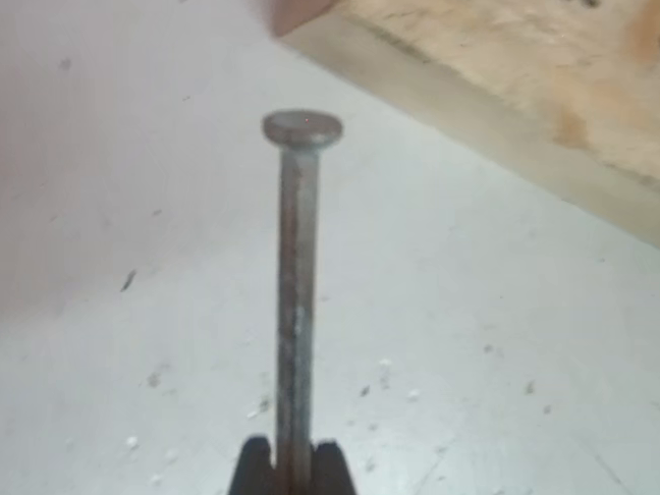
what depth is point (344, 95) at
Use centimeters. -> 19.8
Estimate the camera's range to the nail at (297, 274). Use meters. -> 0.076
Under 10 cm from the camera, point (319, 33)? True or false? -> False
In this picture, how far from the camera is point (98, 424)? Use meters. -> 0.173
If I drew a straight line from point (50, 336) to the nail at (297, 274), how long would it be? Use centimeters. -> 11.1
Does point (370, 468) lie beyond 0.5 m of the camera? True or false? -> False
